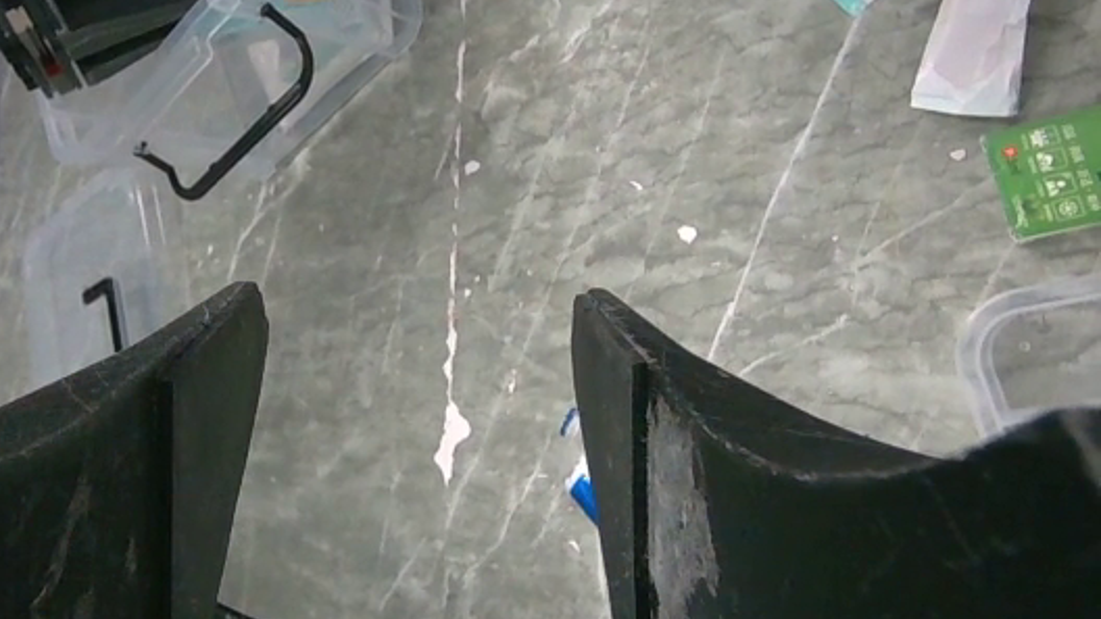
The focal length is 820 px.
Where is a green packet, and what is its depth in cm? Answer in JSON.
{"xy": [1047, 159], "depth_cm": 24.3}
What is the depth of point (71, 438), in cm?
7.9
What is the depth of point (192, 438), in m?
0.104
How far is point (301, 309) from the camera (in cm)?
46.0
